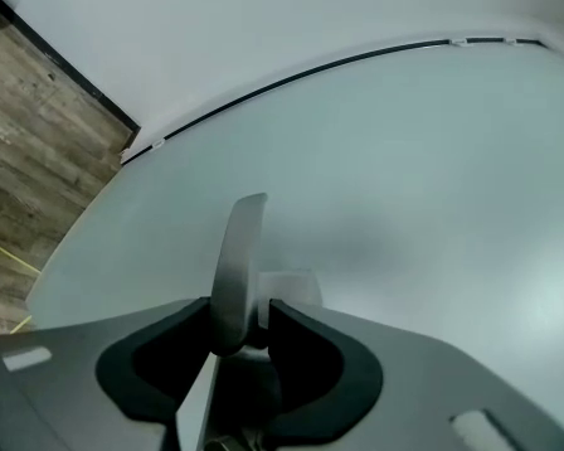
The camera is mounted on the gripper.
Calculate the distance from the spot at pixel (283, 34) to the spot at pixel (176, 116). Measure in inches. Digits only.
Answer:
21.5
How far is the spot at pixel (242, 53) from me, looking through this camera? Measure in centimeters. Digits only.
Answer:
50.7
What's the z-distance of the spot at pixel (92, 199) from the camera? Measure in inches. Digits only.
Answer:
25.0
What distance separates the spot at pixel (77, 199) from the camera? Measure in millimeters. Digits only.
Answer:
561
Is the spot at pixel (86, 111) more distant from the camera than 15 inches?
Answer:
yep
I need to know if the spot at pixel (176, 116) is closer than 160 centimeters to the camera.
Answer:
yep
